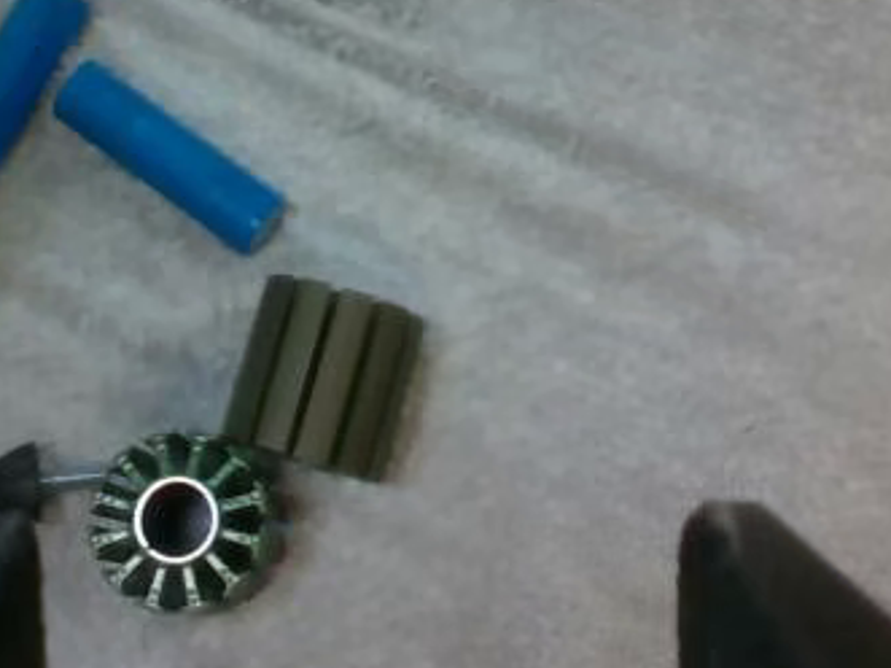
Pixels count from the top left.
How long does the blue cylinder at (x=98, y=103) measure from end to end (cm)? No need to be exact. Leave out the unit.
7
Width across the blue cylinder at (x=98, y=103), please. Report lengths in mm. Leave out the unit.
17
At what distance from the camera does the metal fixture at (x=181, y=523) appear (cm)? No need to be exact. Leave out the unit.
37
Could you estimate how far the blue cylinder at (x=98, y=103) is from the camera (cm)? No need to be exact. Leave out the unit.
42
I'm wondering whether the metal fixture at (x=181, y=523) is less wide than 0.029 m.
no
